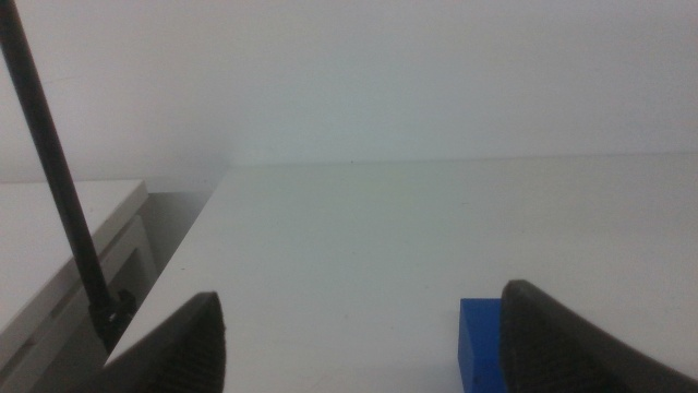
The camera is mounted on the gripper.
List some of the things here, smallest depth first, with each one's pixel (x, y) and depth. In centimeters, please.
blue box: [479, 319]; 28.4 cm
black pole: [104, 310]; 48.2 cm

